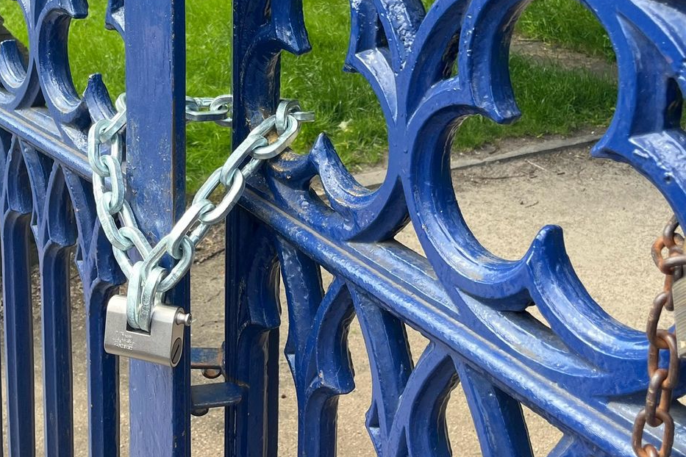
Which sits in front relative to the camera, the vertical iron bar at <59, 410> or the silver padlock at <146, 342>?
The silver padlock
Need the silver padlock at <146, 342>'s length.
0.07 metres
